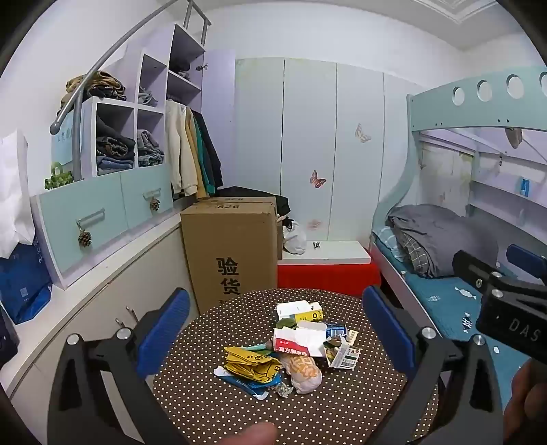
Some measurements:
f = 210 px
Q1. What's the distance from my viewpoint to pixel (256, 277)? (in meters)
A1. 1.013 meters

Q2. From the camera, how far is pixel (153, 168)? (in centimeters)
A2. 82.6 centimeters

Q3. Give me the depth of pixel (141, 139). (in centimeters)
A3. 71.7 centimeters

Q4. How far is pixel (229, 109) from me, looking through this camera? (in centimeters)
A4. 131.8 centimeters

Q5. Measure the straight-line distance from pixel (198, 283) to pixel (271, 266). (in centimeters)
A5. 41.2 centimeters

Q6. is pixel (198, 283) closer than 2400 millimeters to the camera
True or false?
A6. True

